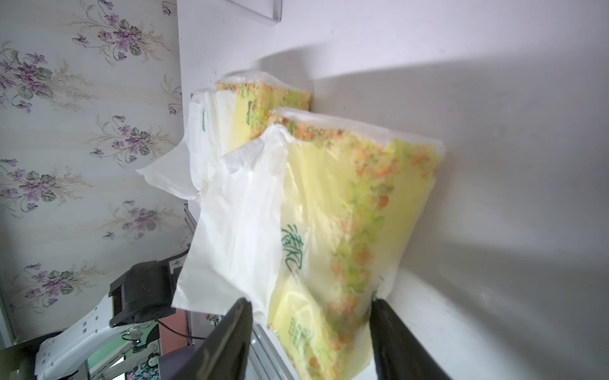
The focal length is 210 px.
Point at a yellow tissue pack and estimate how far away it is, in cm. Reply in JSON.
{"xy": [258, 97], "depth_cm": 13.7}
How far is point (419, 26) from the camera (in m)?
0.095
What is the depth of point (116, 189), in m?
0.571
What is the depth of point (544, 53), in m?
0.068
